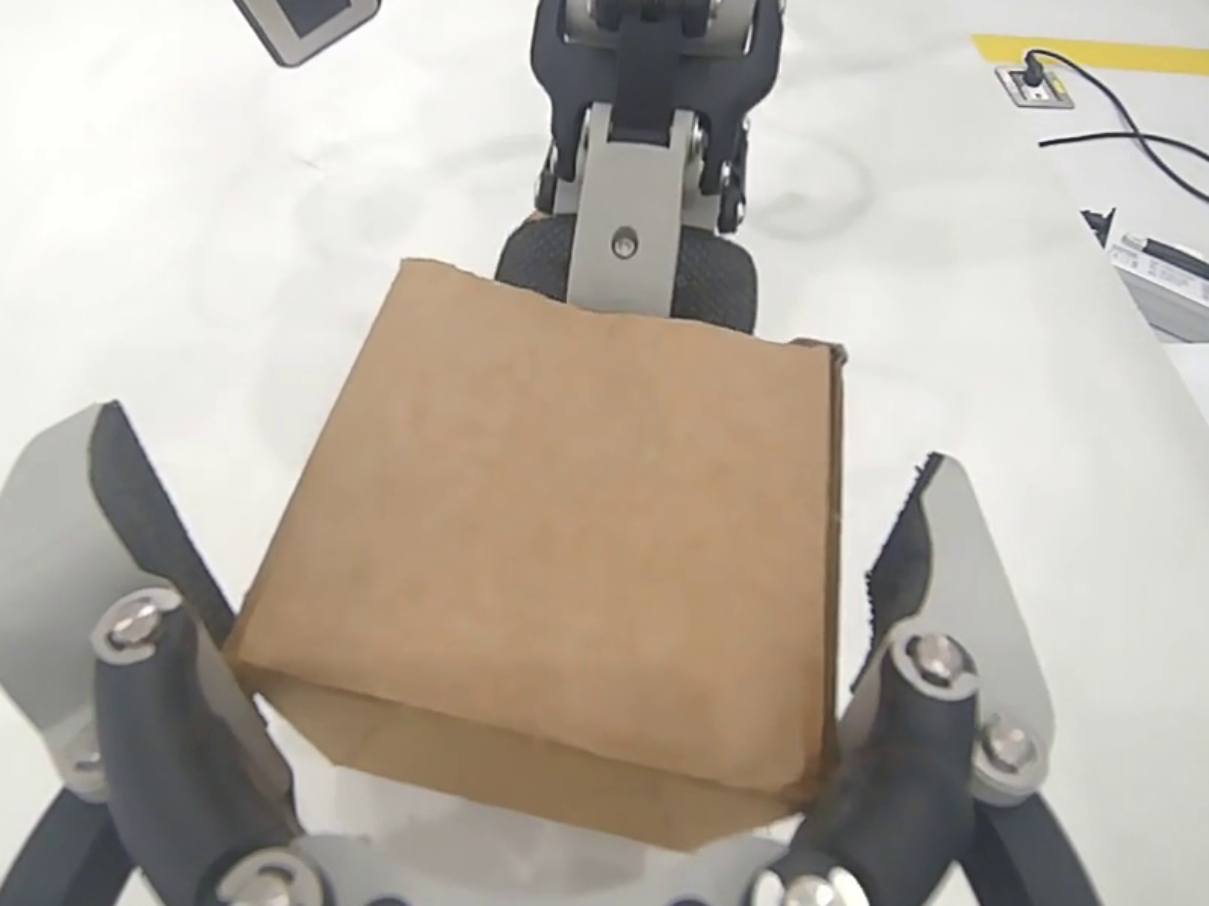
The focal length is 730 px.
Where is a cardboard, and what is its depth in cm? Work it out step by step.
Location: (547, 577)
Opposite edges: (290, 500), (834, 614)
Size in the image = sqrt((834 - 290)**2 + (614 - 500)**2) = 556 px
True size ~ 8.0 cm
Depth = focal length * true size / size in the image = 730 * 8.0 / 556 = 10.5 cm
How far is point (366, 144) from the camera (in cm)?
27.5
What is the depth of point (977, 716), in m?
0.079
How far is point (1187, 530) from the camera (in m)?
0.204
